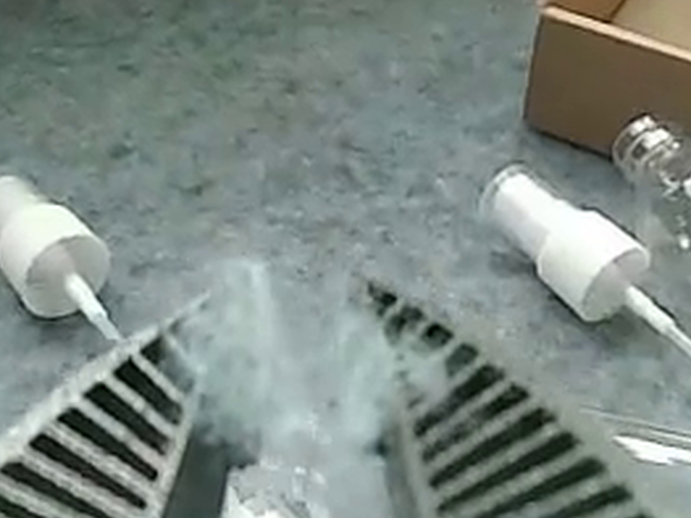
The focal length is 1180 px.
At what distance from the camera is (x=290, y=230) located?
0.314 meters

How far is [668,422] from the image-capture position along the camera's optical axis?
27.5cm

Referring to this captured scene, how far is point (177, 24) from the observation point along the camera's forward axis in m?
0.384

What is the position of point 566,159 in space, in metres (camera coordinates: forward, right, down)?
(0.344, 0.064, -0.029)

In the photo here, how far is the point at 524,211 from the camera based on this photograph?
0.304 m

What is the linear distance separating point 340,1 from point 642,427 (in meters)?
0.191

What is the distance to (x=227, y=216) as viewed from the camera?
316mm

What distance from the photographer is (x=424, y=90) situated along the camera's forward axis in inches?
14.35

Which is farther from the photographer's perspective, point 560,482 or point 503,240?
point 503,240

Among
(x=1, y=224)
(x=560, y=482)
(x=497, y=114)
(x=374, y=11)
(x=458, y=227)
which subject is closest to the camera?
(x=560, y=482)

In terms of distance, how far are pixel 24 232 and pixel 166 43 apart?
11.7cm

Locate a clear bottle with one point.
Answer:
(256,351)

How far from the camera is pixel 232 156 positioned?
1.100 feet

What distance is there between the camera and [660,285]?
308mm

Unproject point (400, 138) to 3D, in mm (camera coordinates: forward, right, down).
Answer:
(347, 16, -35)

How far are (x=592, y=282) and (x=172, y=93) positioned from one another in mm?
144

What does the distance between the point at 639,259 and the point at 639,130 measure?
4.4 centimetres

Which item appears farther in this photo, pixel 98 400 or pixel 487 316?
pixel 487 316
